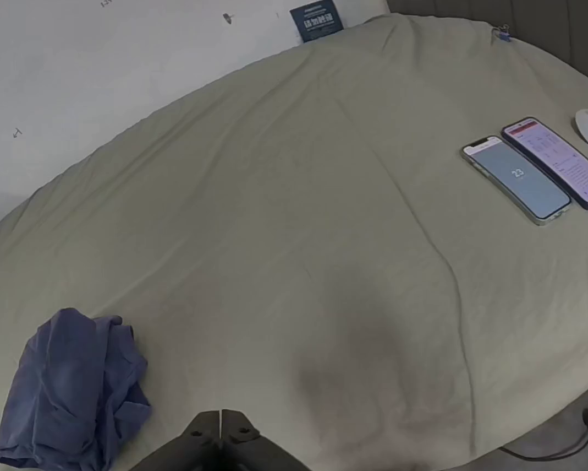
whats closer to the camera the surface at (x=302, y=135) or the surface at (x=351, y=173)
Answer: The surface at (x=351, y=173).
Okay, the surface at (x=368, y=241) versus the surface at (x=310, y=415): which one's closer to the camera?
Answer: The surface at (x=310, y=415).
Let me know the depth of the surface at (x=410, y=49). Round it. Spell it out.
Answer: Sixty-three centimetres.
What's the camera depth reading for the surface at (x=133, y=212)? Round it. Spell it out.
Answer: Fifty-one centimetres.
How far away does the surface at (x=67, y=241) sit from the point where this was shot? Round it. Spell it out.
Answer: Fifty-four centimetres.
